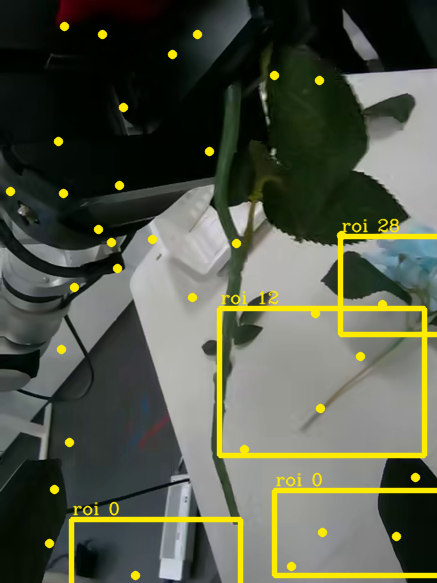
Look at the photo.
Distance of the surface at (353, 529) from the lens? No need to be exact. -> ~14 inches
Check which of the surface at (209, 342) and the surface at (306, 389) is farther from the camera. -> the surface at (209, 342)
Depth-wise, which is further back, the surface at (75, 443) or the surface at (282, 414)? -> the surface at (75, 443)
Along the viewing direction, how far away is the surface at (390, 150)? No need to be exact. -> ~22 inches
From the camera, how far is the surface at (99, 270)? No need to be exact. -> ~8 inches
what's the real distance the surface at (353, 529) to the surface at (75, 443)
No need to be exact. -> ~100 inches
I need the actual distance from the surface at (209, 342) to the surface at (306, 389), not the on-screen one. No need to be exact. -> ~9 inches
